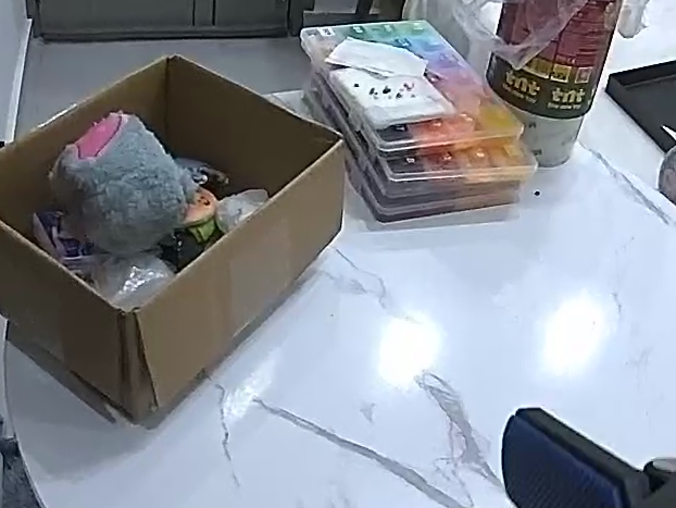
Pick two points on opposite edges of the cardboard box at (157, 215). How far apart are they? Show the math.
Real span ≈ 18.4 cm
Edges: (58, 117), (259, 317)
Apparent span = √((259 − 58)² + (317 − 117)²) = 284 px
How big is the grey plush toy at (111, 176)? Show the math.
Real span ≈ 7.6 cm
Edges: (78, 140), (165, 236)
Apparent span = √((165 − 78)² + (236 − 140)²) = 130 px
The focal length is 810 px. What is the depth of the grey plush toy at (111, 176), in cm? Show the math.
Depth = focal length × real span / apparent span = 810 × 7.6 / 130 = 47.4 cm
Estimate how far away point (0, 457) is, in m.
1.185
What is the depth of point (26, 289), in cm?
44.7
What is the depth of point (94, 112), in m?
0.535
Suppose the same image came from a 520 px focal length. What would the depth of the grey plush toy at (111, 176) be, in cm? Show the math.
Depth = focal length × real span / apparent span = 520 × 7.6 / 130 = 30.4 cm
